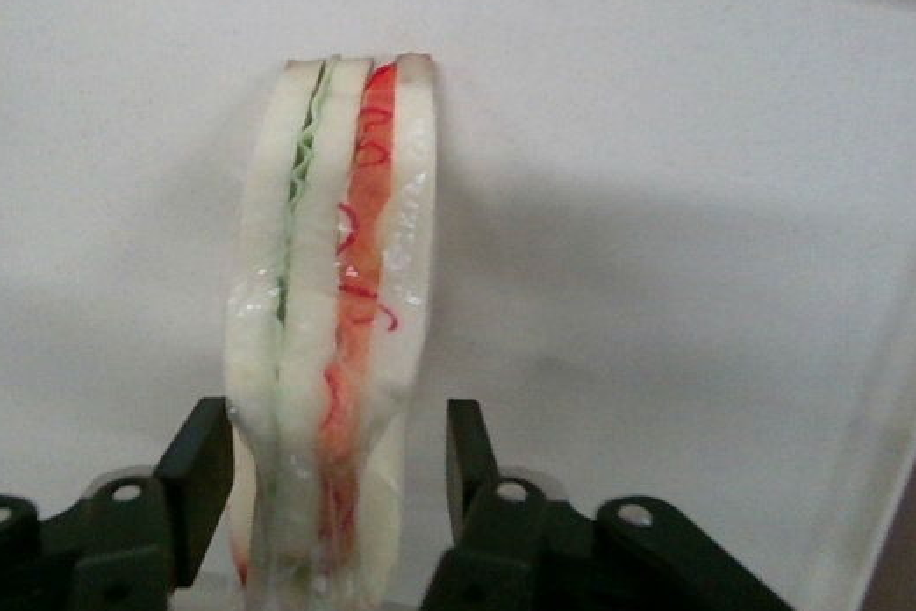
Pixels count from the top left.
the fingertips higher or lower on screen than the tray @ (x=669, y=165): lower
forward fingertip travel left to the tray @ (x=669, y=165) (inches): 2
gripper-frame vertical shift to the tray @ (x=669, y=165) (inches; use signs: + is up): 2
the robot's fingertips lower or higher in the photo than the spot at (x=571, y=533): higher
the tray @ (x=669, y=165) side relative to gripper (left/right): right
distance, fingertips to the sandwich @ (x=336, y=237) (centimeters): 5
